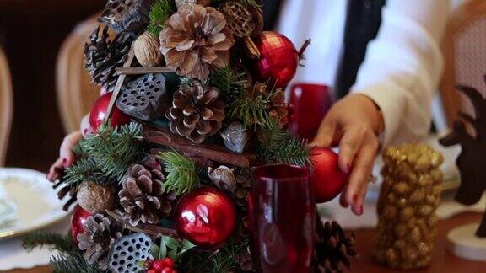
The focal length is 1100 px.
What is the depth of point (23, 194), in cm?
148.5
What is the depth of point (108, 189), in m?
1.112
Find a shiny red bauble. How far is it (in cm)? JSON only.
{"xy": [206, 217], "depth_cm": 107.4}
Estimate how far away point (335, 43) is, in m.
1.868
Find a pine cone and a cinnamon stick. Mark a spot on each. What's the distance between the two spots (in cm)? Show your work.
Pine cone: pixel (196, 41), depth ≈ 106.0 cm
Cinnamon stick: pixel (198, 148), depth ≈ 109.0 cm
Difference across the image ≈ 10.4 cm
Depth difference = 109.0 − 106.0 = 3.0 cm
Total distance = √(difference across the image² + depth difference²) = √(10.4² + 3.0²) = 10.8 cm
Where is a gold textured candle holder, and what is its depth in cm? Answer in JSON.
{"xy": [407, 206], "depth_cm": 126.7}
